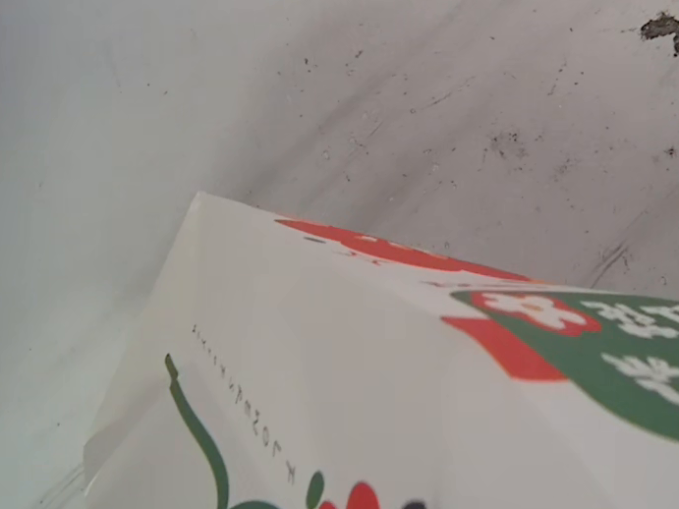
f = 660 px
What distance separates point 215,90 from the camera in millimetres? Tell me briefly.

The depth is 448 millimetres.

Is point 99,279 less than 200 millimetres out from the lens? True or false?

False.

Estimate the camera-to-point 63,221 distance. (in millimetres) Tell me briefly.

The depth is 465 millimetres.

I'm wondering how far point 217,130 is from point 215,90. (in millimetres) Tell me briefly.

Roughly 26 millimetres.

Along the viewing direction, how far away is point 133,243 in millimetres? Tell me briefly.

Maybe 451 millimetres.

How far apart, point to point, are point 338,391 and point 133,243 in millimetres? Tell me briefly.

Around 353 millimetres.

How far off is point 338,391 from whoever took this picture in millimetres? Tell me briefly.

124 millimetres, roughly.

